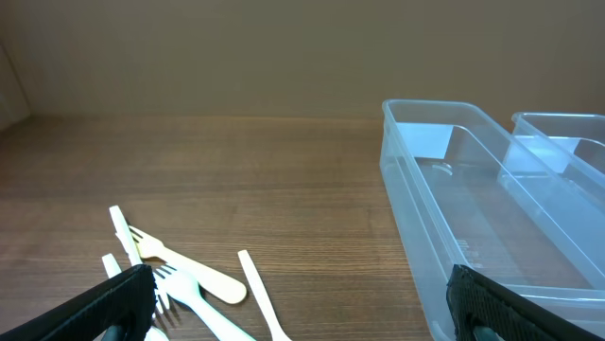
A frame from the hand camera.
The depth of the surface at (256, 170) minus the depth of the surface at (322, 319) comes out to nineteen centimetres.
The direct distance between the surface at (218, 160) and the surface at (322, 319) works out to thirty centimetres.
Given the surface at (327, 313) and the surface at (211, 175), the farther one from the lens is the surface at (211, 175).
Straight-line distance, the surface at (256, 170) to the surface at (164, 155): sixteen centimetres.
